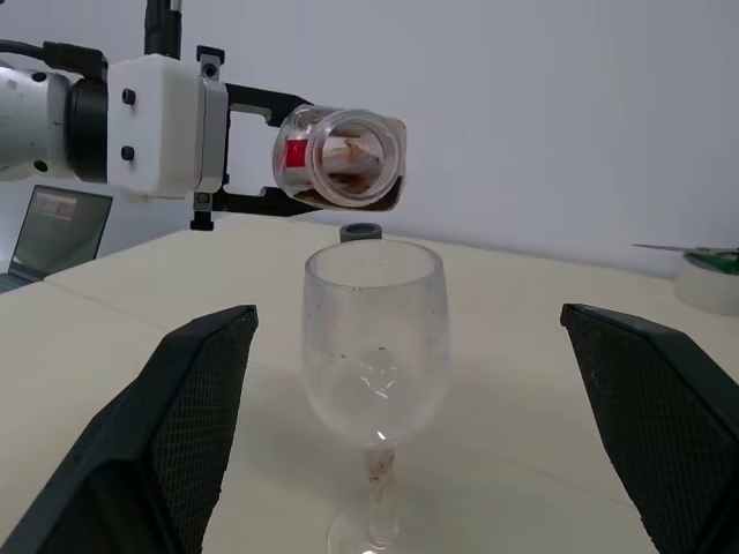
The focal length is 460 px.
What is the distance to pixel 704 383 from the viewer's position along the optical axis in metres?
0.07

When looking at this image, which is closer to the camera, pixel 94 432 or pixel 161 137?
pixel 94 432

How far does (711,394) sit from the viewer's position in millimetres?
63

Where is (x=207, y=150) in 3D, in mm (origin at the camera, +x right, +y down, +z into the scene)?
(-62, -53, 186)

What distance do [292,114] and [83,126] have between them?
0.09 meters

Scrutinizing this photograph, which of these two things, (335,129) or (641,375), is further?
(335,129)

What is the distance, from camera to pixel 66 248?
35.60 inches

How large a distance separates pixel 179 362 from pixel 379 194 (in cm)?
14.1

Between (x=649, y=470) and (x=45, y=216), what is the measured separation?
1.13 meters

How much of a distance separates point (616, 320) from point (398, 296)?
0.10m

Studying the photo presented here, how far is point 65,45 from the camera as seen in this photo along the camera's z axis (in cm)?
19.7

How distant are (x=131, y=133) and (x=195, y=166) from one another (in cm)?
2.7

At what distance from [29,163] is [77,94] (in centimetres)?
3.8

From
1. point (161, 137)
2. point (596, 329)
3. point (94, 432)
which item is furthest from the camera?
point (161, 137)

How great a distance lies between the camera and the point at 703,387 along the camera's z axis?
0.211ft

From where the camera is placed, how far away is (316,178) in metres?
0.19

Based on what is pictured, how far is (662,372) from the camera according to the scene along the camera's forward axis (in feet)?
0.23

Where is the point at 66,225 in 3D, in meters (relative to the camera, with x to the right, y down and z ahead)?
(-0.590, -0.107, 0.916)

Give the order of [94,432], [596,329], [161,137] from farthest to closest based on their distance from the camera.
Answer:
[161,137] → [596,329] → [94,432]

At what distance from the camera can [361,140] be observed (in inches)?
7.40

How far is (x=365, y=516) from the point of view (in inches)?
11.08

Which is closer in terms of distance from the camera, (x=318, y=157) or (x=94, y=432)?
(x=94, y=432)

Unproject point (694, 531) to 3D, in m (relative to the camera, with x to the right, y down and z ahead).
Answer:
(0.047, 0.036, 0.063)
